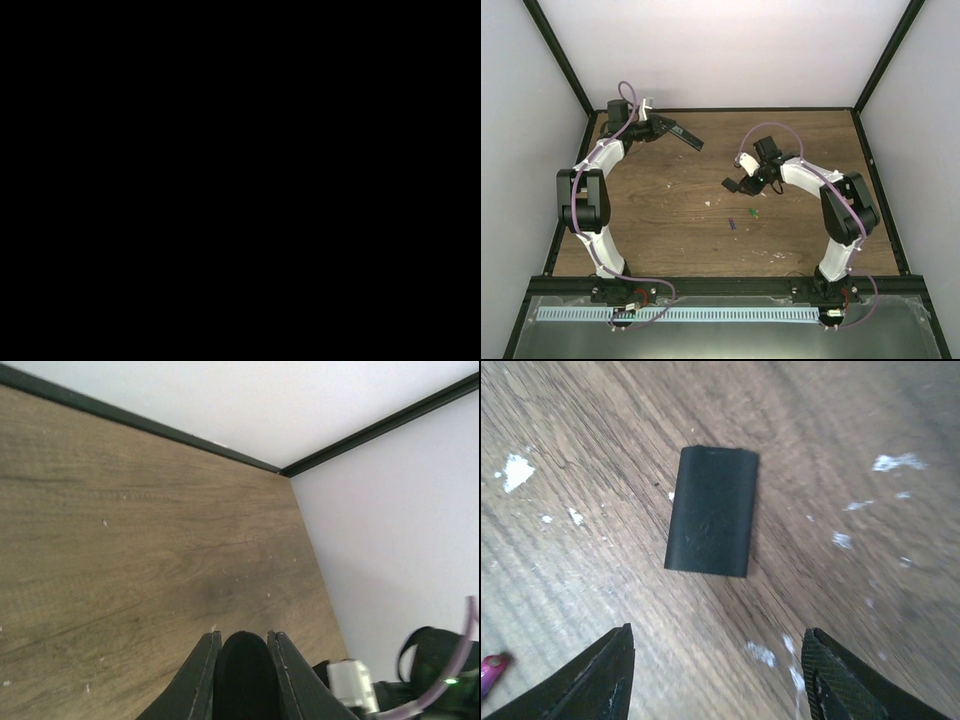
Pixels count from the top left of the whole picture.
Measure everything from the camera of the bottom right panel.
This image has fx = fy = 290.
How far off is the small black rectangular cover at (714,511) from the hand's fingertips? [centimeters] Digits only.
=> 6.6
